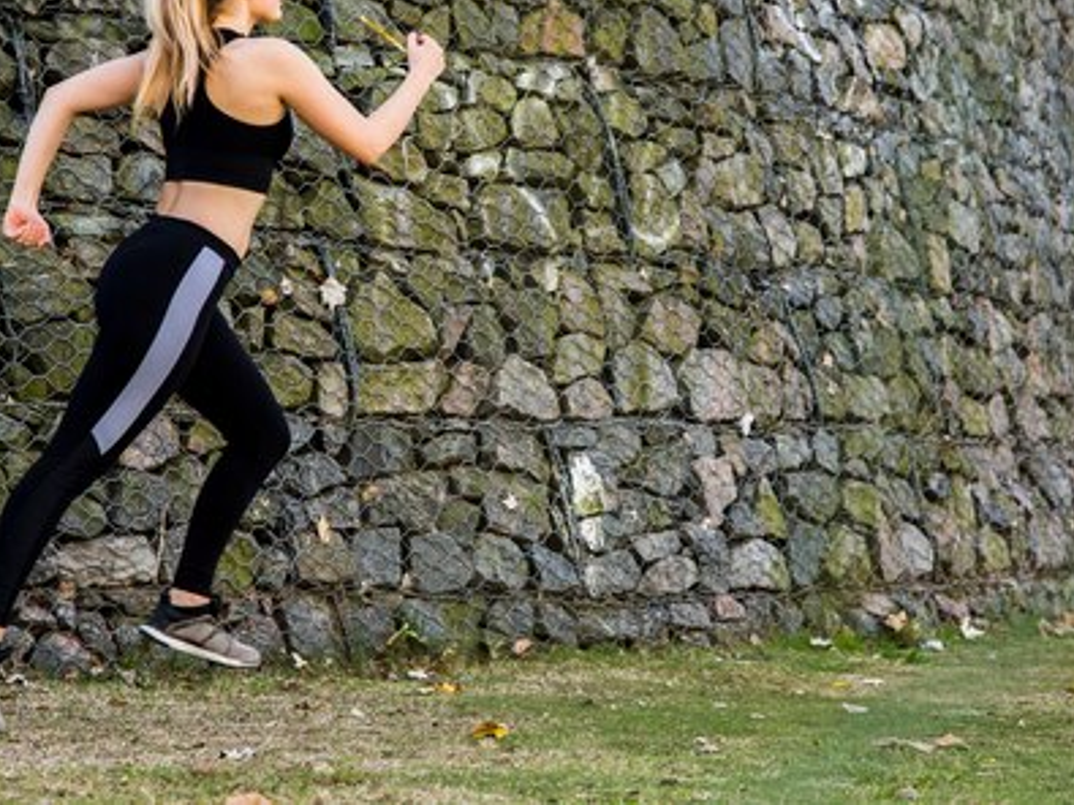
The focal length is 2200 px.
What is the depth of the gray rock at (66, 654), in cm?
614.1
